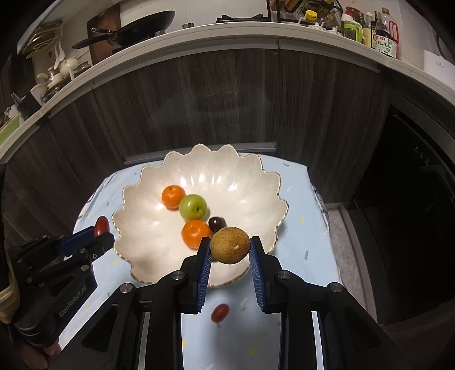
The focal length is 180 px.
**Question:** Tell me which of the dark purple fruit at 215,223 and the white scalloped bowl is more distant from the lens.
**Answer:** white scalloped bowl

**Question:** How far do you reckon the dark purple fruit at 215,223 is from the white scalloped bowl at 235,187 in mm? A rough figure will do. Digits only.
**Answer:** 97

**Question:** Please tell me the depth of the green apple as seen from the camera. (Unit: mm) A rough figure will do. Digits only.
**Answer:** 284

